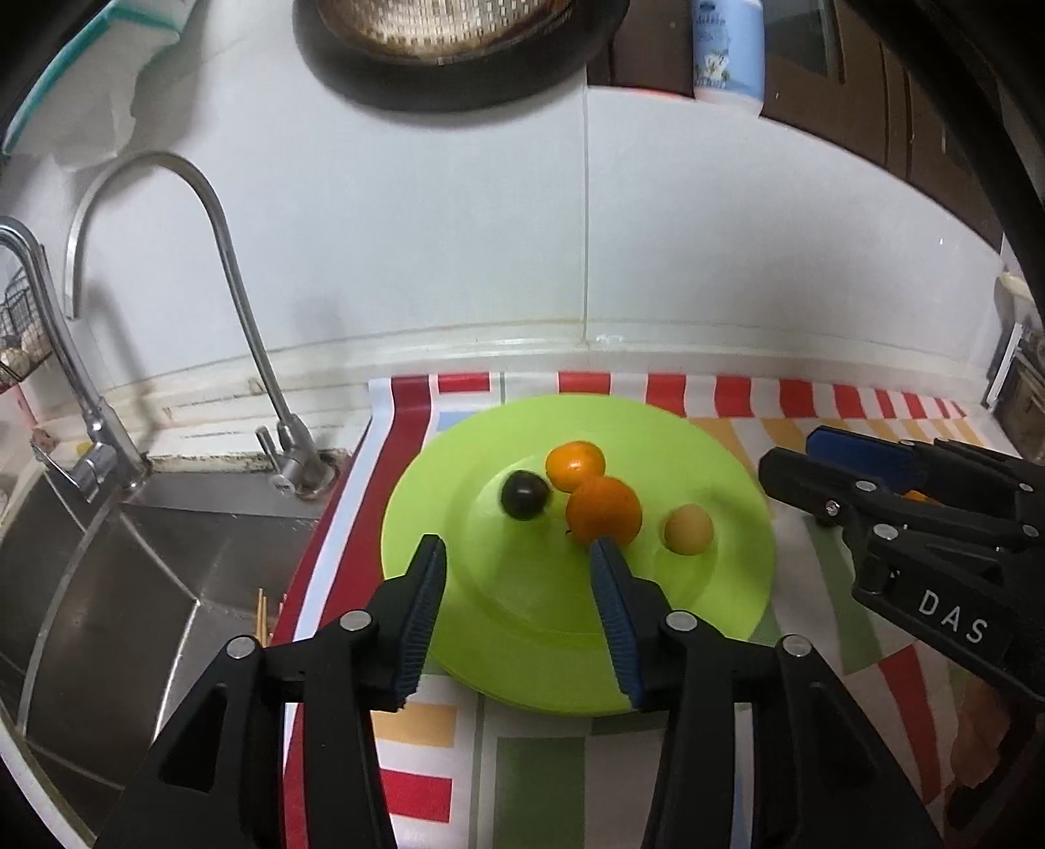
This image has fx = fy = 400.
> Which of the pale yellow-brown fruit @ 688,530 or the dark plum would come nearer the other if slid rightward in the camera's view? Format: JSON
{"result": "the dark plum"}
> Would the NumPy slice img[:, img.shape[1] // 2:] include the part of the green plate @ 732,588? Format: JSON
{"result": "yes"}
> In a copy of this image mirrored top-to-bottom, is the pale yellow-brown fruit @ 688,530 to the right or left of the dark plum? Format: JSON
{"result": "right"}
